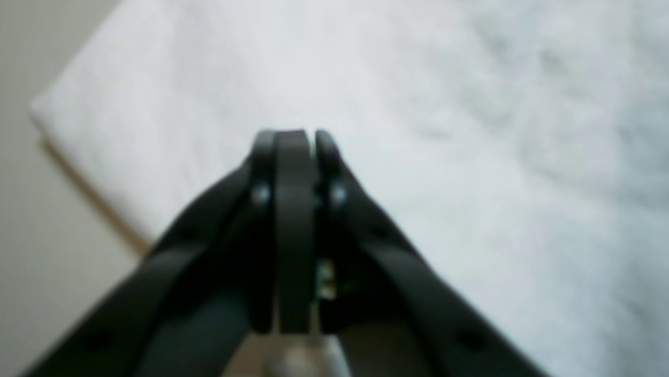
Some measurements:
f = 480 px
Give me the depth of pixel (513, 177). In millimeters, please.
Approximately 163 mm.
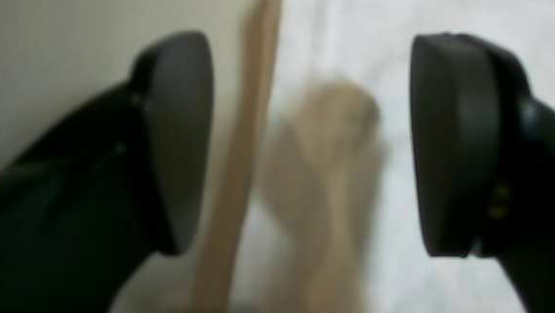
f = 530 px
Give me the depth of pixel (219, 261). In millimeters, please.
Approximately 163 mm.
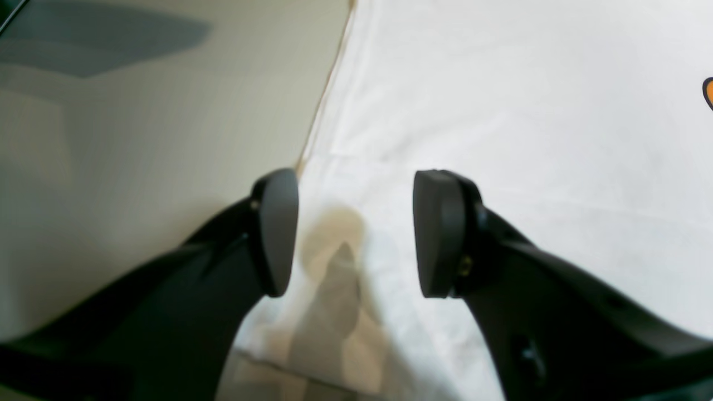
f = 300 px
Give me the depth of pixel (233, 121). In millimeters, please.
Approximately 207 mm.
